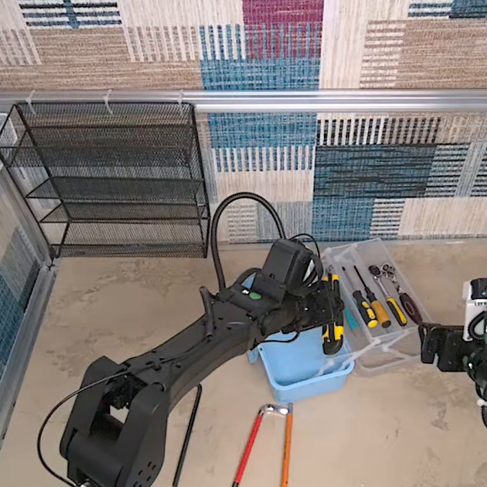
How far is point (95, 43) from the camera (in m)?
0.90
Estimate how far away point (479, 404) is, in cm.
66.0
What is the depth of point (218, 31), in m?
0.88
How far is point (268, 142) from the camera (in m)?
1.07
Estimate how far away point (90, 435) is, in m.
0.53
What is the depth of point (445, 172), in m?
1.14
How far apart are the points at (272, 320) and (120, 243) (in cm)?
68.4
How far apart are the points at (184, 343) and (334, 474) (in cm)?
43.8
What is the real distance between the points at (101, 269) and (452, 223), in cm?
83.3
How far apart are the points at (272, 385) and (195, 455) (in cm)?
18.3
